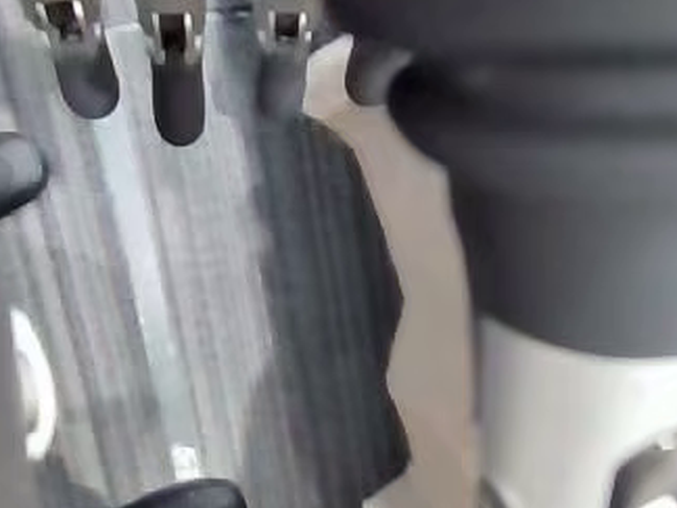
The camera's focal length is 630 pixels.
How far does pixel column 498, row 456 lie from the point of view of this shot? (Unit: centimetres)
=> 7.4 cm
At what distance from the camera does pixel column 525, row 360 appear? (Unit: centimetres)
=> 6.4 cm
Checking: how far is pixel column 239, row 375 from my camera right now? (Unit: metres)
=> 0.636 m
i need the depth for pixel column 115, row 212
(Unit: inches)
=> 22.3 in
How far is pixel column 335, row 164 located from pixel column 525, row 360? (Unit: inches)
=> 23.3 in
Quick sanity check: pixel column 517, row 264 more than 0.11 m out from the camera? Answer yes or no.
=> no
